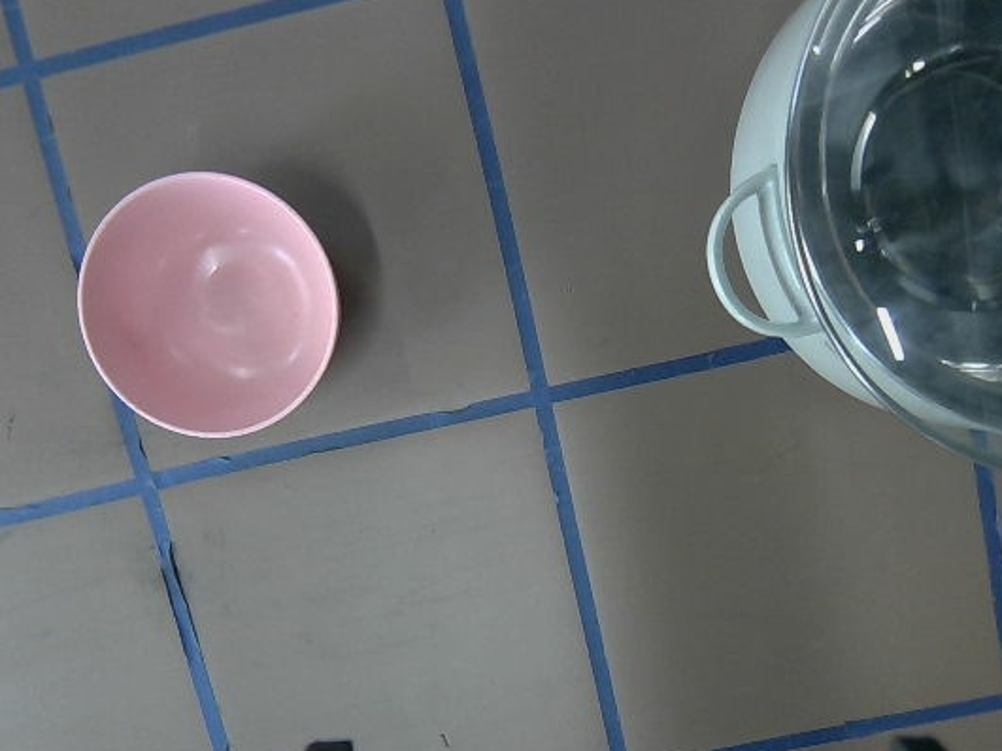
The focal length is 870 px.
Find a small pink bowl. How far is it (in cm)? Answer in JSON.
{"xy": [206, 283], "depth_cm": 49.0}
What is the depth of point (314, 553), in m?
0.521
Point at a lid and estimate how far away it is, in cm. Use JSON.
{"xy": [982, 300], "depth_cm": 44.9}
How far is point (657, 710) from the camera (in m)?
0.530
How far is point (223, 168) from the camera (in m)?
0.489
